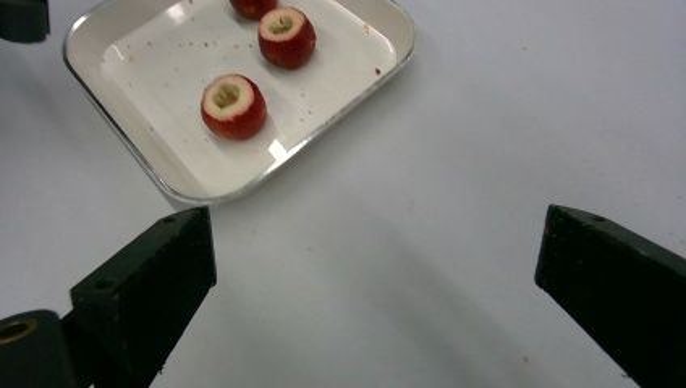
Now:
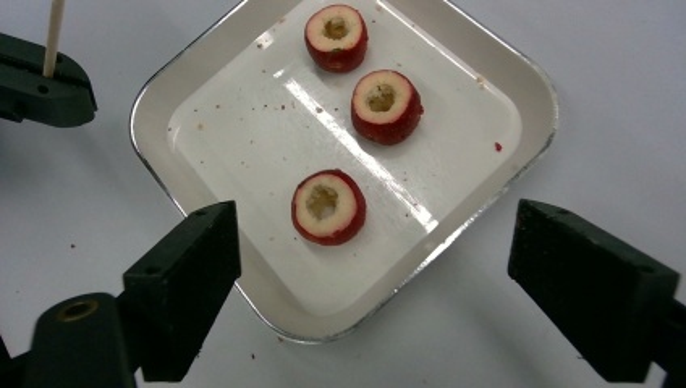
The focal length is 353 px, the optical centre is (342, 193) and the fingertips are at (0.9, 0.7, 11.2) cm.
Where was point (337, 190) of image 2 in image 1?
[239, 86]
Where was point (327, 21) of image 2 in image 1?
out of view
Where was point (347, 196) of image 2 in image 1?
[247, 90]
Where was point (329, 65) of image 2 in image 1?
[244, 9]
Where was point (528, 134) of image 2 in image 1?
[398, 58]
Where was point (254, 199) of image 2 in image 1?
[174, 112]
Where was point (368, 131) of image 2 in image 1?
[270, 52]
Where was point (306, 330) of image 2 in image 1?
[203, 197]
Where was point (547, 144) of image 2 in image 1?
[407, 56]
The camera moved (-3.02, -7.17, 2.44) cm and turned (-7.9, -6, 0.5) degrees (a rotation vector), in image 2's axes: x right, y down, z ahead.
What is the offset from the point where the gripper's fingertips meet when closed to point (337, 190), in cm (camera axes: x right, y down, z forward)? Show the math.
Match in image 1: (239, 86)
Lens distortion: small
Without the rotation = (239, 86) rotated by (7.9, 6, -0.5) degrees = (273, 34)
Parallax in y = 34 - 190 = -156 px
Pixels from centre = 34 - 193 = -159 px
Depth = (focal length · move down - pixels from centre · move ahead) / parallax = (353 · (-7.17) - (-159) · 2.44) / (-156) = (-2531.01 - (-387.96)) / (-156) = -2143.05 / (-156) = 13.7 cm
Right of the camera = (x - centre x) · depth / focal length = (337 - 342) · 13.7 / 353 = -0.2 cm
Down from the camera = (y - centre y) · depth / focal length = (190 - 193) · 13.7 / 353 = -0.1 cm
From the fingertips = (right, down, depth) - fingertips = (-0.2, -0.1, 13.7) - (0.9, 0.7, 11.2) = (-1.1, -0.8, 2.5) cm
Between the fingers? no
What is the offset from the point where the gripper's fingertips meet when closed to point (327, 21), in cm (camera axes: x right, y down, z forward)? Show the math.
Match in image 1: out of view, so can't triangulate
Estimated depth ≈ 16.1 cm
Right of the camera = (x - centre x) · depth / focal length = (327 - 342) · 16.1 / 353 = -0.7 cm
Down from the camera = (y - centre y) · depth / focal length = (21 - 193) · 16.1 / 353 = -7.8 cm
From the fingertips = (right, down, depth) - fingertips = (-0.7, -7.8, 16.1) - (0.9, 0.7, 11.2) = (-1.6, -8.5, 4.9) cm
Between the fingers? no
